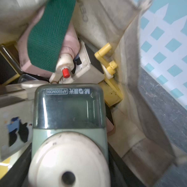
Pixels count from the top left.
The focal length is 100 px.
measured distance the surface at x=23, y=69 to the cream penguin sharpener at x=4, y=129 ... 3.1 in
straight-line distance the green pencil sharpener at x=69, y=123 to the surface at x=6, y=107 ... 2.5 in
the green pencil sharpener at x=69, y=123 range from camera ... 3.0 in
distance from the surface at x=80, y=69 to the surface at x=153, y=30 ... 15.0 in
